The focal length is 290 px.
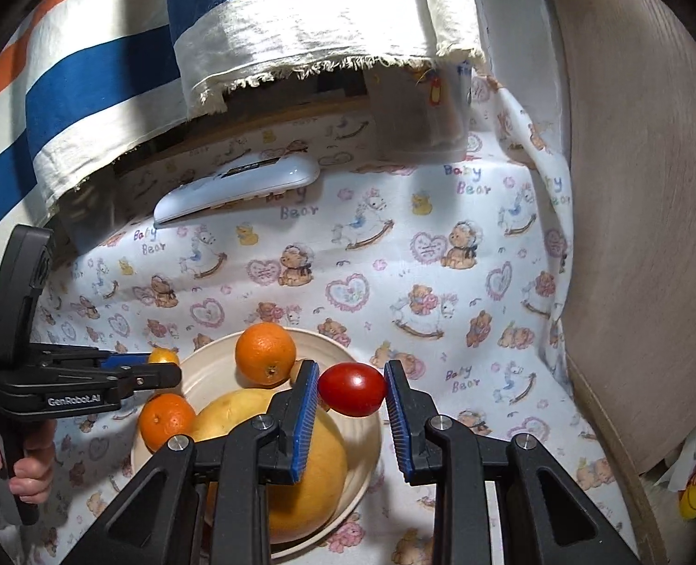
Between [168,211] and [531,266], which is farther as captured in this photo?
[531,266]

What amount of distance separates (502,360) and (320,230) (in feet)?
0.667

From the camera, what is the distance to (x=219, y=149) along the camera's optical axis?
282mm

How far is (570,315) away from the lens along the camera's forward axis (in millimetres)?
189

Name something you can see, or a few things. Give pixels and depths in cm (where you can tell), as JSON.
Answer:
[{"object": "striped towel", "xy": [119, 75]}, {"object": "wooden panel", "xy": [639, 214]}, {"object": "red tomato", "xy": [351, 389], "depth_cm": 10.5}]

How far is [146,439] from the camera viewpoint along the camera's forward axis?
0.474 ft

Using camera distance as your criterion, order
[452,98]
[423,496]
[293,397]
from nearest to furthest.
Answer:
[293,397] → [423,496] → [452,98]

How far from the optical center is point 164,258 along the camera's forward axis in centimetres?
20.6

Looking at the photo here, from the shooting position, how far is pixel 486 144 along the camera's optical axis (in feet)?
0.753

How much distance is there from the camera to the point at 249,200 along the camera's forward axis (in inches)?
7.53

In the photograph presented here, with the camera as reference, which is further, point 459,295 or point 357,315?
point 357,315

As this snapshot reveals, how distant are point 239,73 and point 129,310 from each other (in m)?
0.255

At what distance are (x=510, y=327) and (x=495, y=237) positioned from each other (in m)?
0.094

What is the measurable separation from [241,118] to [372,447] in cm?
35.9

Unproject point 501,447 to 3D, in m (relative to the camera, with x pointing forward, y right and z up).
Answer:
(0.064, 0.045, -0.048)

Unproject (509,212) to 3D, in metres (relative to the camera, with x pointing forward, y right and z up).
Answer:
(0.197, 0.129, 0.057)

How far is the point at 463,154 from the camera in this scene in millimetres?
201

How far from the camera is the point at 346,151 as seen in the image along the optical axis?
0.857 feet
